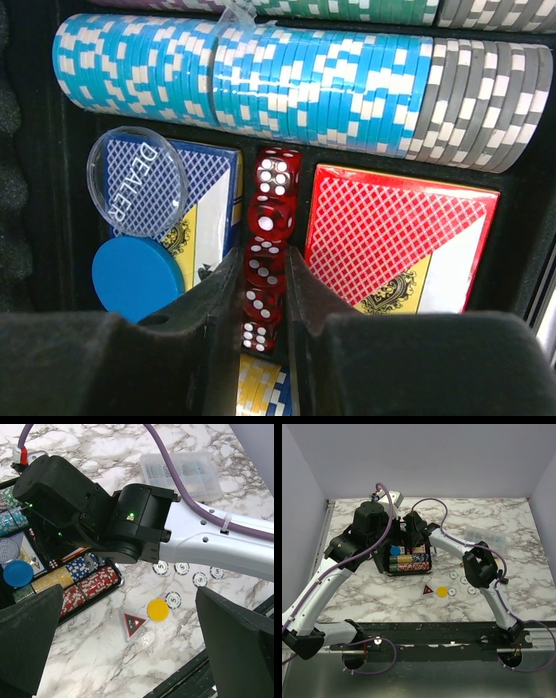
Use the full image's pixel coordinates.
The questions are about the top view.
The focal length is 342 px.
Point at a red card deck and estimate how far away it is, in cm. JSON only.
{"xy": [400, 234], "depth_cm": 12.8}
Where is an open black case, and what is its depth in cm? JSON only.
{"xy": [48, 164], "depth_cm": 15.1}
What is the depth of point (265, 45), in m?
0.110
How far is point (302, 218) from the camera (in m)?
0.144
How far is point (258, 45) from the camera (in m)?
0.111
